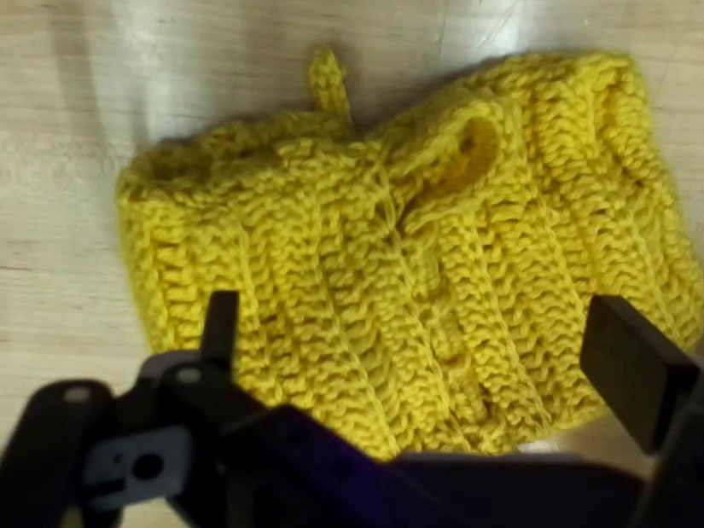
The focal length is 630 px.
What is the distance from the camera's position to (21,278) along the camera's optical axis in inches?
9.08

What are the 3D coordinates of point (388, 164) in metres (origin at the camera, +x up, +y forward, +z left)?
(0.033, 0.207, -0.012)

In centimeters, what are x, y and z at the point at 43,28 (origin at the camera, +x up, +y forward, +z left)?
(8.2, 20.7, 10.6)

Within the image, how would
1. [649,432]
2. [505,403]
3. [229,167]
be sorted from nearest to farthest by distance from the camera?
[649,432], [229,167], [505,403]

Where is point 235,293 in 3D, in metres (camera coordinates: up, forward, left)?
(-0.007, 0.153, 0.029)

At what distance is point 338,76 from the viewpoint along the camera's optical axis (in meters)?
0.22

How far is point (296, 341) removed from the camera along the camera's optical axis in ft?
0.69

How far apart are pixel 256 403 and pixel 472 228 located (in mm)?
136

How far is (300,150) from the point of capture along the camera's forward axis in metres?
0.20

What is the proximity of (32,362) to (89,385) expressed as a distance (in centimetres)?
15.8

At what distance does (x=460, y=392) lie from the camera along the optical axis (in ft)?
0.79

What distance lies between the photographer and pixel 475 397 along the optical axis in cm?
24.3

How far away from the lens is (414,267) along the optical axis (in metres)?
0.21

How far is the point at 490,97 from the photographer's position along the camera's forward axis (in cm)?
20.2

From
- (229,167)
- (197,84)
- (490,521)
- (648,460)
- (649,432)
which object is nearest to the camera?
(490,521)

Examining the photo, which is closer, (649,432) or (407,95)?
(649,432)

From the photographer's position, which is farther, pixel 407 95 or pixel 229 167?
pixel 407 95

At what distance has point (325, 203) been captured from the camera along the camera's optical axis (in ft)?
0.67

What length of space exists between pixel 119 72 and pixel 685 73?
0.21 meters

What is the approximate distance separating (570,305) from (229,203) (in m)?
0.13

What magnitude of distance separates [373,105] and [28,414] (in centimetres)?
16.6

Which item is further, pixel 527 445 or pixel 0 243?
pixel 527 445

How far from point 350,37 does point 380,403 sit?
0.13m
